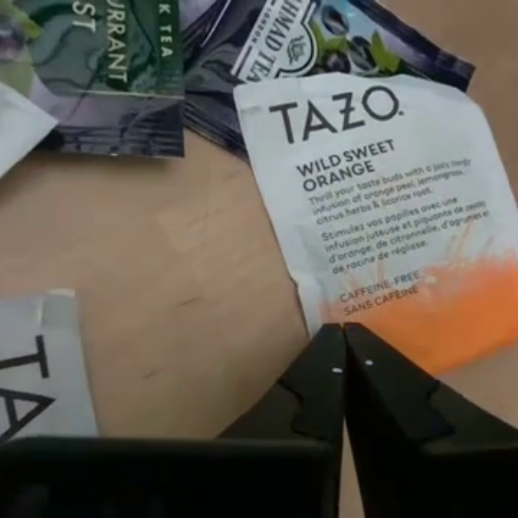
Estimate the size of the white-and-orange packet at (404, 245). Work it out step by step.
True size: about 7.8 cm
Edge pixels: (347, 75), (446, 369)
Size in the image = sqrt((446 - 347)^2 + (369 - 75)^2) = 310 px
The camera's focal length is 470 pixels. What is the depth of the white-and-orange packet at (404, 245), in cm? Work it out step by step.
Depth = focal length * true size / size in the image = 470 * 7.8 / 310 = 11.8 cm
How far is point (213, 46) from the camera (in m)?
0.111
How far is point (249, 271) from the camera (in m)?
0.102
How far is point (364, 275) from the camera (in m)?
0.110
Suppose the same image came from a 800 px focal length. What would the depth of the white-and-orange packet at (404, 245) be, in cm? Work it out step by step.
Depth = focal length * true size / size in the image = 800 * 7.8 / 310 = 20.1 cm
